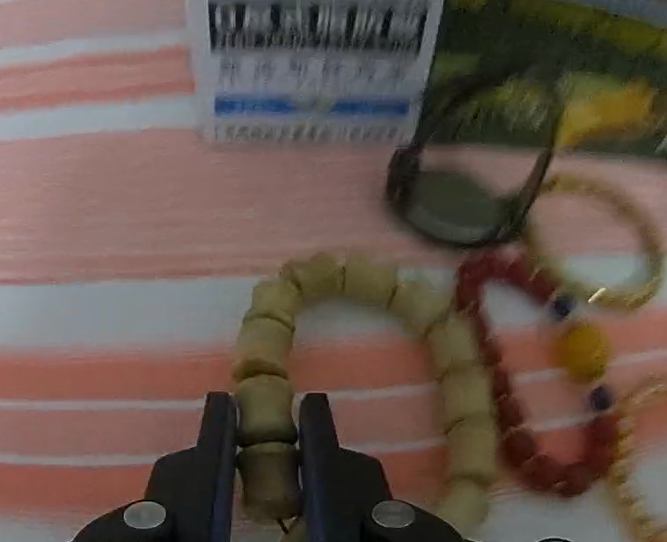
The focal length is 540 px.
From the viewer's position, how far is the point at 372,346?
0.503 feet

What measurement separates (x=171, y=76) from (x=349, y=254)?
0.471 ft

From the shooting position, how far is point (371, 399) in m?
0.143

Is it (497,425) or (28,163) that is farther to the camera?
(28,163)

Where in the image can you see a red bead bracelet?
(520,446)

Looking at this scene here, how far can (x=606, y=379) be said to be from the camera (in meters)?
0.153

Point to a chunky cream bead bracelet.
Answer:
(355, 282)

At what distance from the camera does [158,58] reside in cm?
25.0

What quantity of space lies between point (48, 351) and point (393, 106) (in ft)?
0.486

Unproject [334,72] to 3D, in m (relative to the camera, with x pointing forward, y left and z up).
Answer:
(0.185, -0.002, 0.071)

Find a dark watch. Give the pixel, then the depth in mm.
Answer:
(461, 204), 186 mm

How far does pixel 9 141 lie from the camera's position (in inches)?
7.82

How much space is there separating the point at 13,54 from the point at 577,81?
0.288 m

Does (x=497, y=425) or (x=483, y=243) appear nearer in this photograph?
(x=497, y=425)

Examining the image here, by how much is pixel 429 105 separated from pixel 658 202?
0.119 metres

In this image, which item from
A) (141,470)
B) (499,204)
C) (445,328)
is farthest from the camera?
(499,204)

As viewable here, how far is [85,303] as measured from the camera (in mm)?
151

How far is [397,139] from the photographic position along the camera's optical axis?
0.212 m

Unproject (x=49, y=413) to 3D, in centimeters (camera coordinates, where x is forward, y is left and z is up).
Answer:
(12.7, 7.5, -3.8)

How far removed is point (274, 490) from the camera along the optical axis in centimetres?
10.6

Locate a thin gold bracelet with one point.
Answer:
(606,245)
